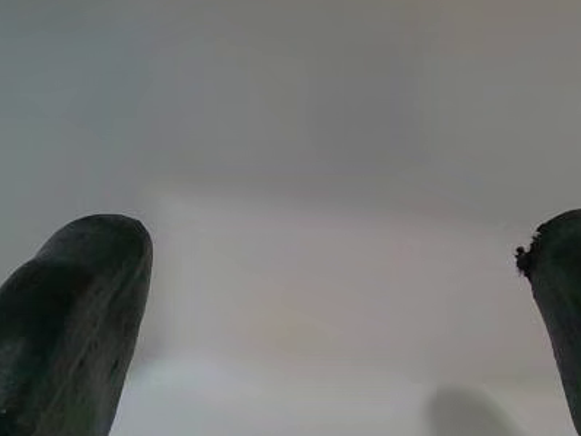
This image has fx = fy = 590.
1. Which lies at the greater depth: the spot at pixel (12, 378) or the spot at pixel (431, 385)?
The spot at pixel (431, 385) is further.
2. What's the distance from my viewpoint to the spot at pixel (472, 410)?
That's 0.13 meters.
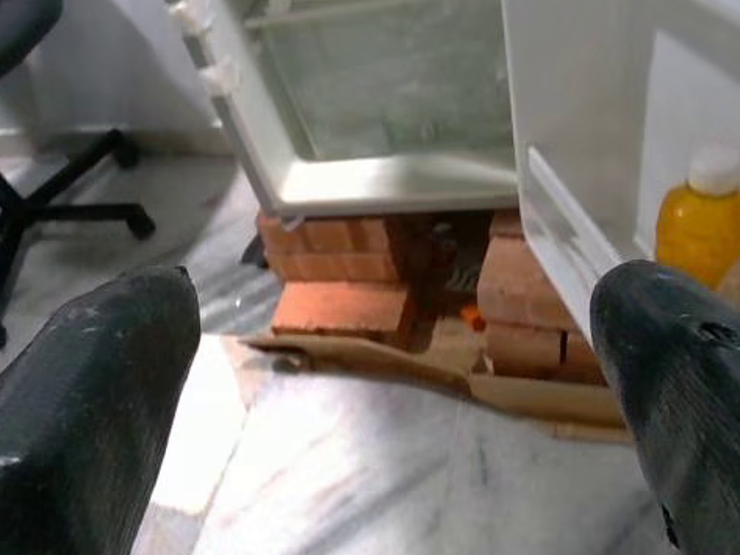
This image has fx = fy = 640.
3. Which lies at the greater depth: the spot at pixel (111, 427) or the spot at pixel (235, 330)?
The spot at pixel (235, 330) is further.
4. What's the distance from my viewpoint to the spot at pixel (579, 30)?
That's 0.46 meters.
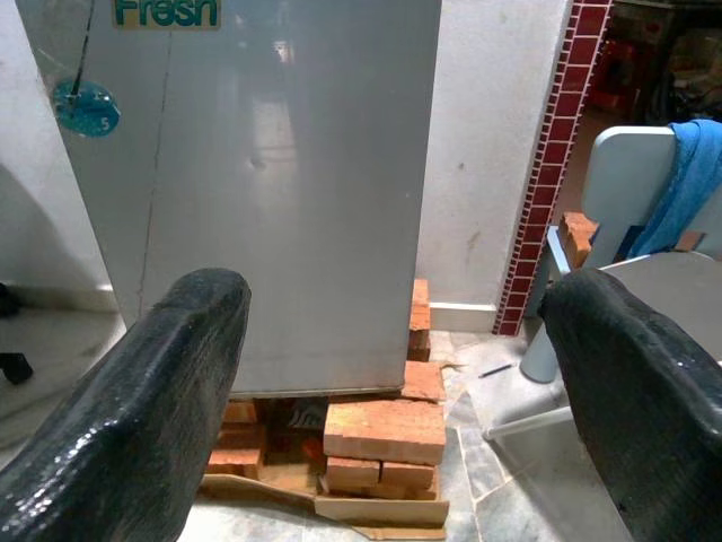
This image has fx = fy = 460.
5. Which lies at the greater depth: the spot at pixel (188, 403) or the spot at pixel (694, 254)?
The spot at pixel (694, 254) is further.
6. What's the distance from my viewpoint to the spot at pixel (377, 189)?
That's 0.61 meters.
